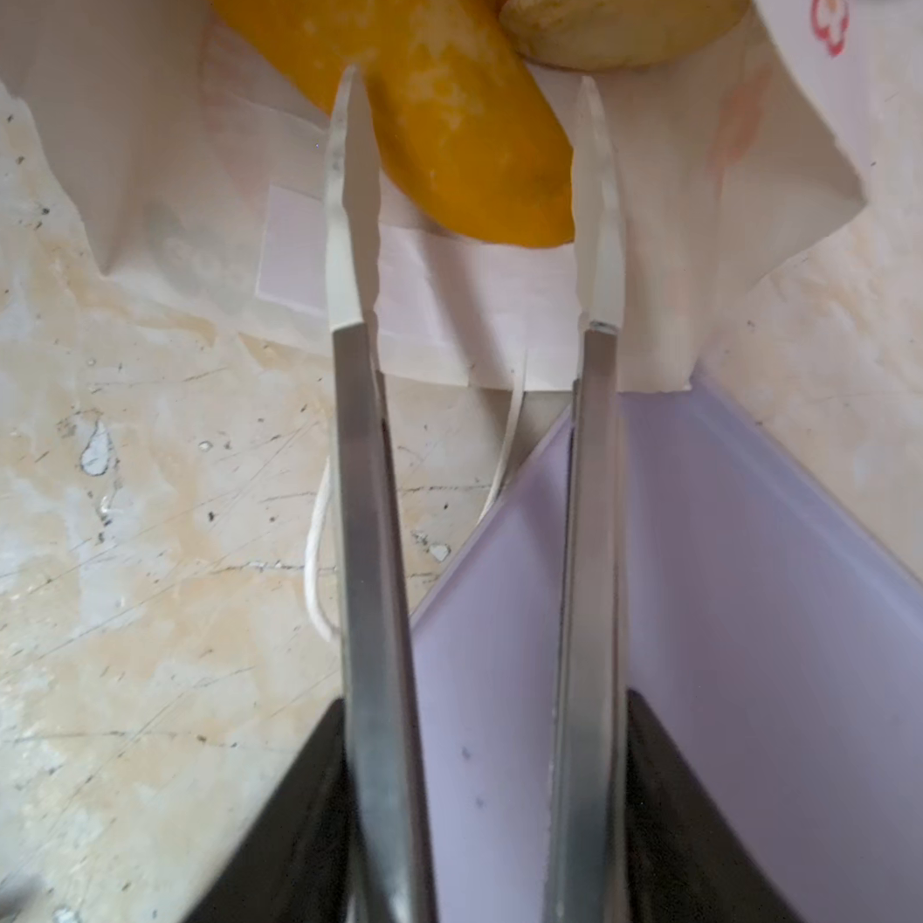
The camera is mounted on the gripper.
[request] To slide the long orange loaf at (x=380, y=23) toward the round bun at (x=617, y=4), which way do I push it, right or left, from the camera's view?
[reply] right
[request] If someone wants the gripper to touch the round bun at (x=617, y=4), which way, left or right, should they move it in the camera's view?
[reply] right
